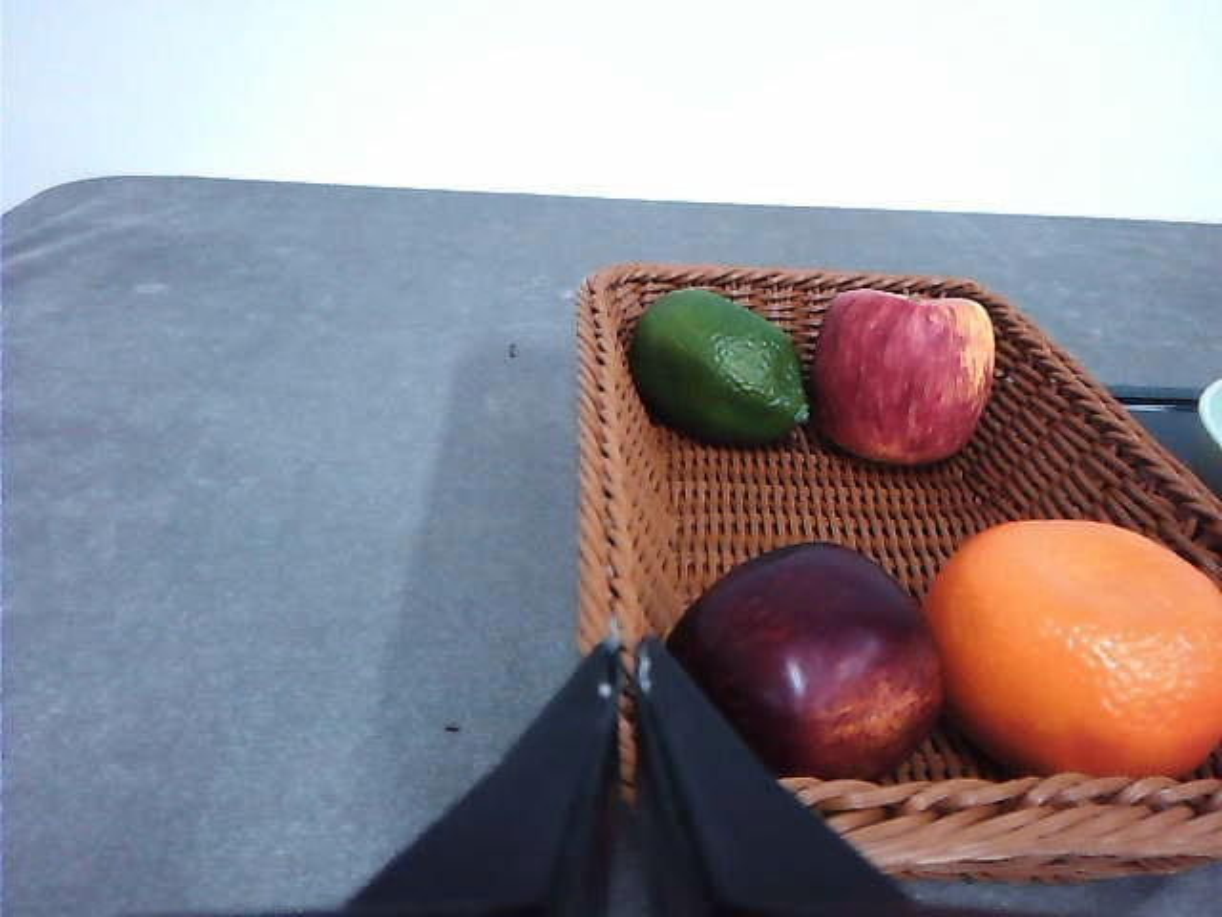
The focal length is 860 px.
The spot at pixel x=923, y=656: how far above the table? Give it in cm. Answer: It's 6.1 cm up.
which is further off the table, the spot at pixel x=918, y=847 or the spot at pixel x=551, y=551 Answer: It's the spot at pixel x=918, y=847.
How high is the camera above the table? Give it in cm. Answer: It's 21.0 cm up.
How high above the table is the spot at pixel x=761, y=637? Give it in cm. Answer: It's 6.7 cm up.
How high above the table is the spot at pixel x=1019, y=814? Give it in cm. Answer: Its height is 6.6 cm.
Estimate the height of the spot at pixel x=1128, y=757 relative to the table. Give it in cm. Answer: It's 4.9 cm up.
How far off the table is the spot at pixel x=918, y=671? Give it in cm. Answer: It's 6.0 cm up.
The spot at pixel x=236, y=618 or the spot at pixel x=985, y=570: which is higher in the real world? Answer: It's the spot at pixel x=985, y=570.
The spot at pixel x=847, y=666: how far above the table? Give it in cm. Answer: Its height is 6.6 cm.
